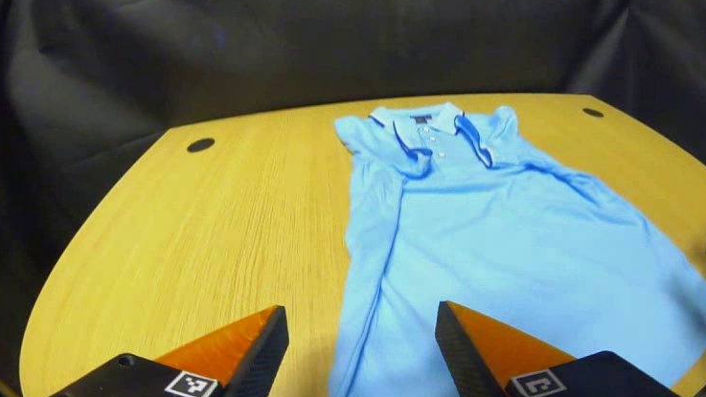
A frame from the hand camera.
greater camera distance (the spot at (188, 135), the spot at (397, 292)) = The spot at (188, 135).
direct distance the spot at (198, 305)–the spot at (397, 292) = 16.7 cm.
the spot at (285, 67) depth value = 52.7 cm.
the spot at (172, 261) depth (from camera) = 26.6 cm.
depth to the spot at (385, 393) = 16.0 cm.
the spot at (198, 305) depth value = 22.4 cm.
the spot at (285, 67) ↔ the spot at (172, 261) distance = 44.6 cm.
